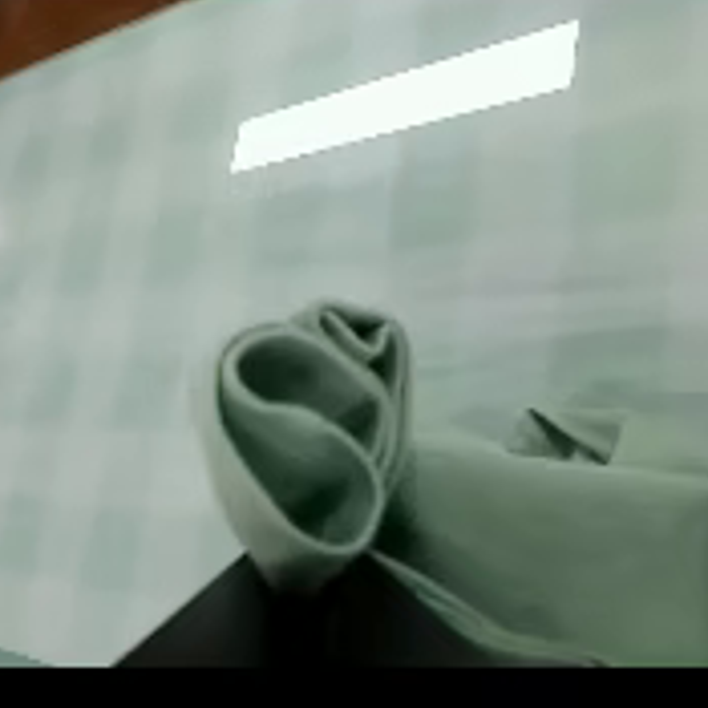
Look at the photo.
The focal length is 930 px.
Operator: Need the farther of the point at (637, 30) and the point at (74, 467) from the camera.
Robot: The point at (74, 467)
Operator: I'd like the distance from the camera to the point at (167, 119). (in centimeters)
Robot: Around 50.5 cm
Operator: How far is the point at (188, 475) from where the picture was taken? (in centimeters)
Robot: Around 40.8 cm
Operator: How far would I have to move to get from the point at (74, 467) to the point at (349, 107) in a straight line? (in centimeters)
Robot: Around 22.4 cm
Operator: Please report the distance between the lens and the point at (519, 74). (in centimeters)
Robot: Around 35.9 cm
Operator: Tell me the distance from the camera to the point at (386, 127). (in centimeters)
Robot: Around 39.6 cm
